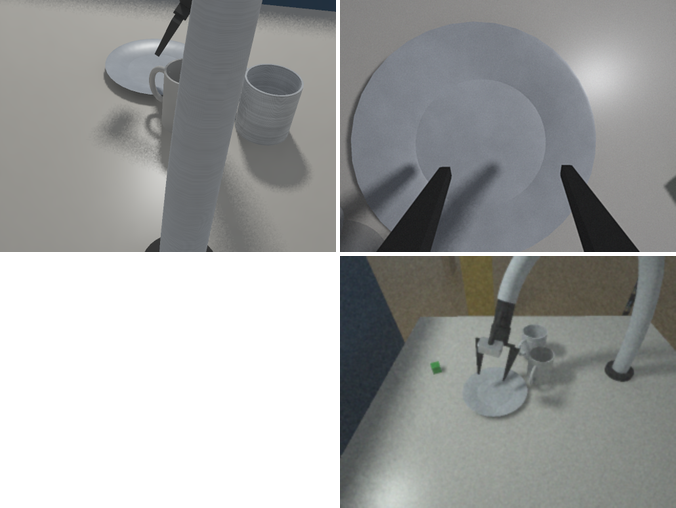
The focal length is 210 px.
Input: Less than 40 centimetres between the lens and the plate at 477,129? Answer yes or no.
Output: Yes
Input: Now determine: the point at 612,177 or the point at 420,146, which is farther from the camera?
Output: point at 612,177
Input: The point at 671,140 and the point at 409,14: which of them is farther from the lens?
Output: point at 671,140
